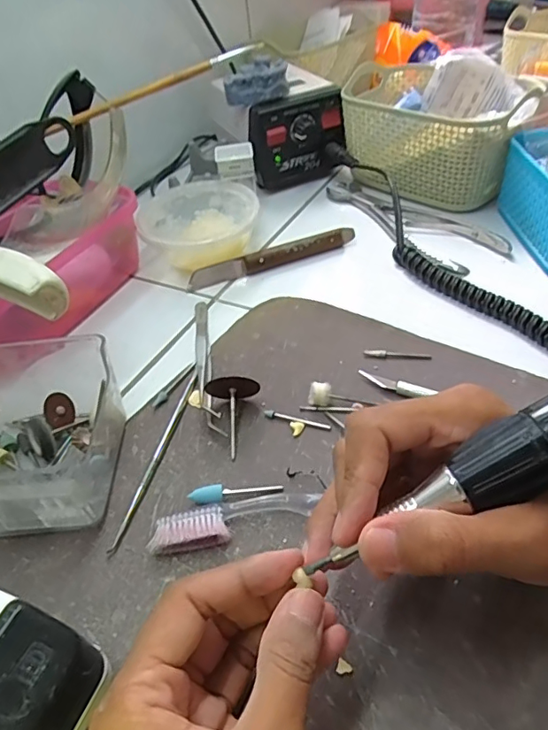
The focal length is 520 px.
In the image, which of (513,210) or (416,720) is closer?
(416,720)

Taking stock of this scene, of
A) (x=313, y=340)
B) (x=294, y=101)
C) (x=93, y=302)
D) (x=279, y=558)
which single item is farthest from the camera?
(x=294, y=101)

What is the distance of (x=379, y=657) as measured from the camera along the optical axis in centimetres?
21.8

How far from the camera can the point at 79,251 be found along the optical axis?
40.1 centimetres

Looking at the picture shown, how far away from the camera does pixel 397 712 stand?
0.203 m

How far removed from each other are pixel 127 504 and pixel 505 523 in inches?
7.73

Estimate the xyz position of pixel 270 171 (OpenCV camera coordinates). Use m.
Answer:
(-0.004, -0.197, 0.534)

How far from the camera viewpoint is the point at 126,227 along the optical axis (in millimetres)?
445

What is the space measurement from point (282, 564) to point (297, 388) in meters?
0.158

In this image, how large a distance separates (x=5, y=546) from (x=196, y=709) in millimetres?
149

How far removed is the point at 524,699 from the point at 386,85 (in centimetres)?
53.5

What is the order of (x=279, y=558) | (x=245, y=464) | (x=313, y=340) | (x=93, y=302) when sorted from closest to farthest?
(x=279, y=558)
(x=245, y=464)
(x=313, y=340)
(x=93, y=302)

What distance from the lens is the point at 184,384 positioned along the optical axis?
0.348 meters

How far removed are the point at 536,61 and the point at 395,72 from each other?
0.156 metres

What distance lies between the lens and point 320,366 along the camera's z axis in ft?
1.142

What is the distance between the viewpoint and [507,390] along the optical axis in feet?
1.042

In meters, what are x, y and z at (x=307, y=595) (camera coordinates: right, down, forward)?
(0.012, 0.084, 0.186)

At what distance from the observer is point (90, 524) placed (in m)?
0.274

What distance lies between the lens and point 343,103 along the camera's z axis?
502 millimetres

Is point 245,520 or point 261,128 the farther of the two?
point 261,128

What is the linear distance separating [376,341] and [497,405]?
0.166m

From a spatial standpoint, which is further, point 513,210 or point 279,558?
point 513,210

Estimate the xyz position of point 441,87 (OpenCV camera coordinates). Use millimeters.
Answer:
(165, -274, 519)
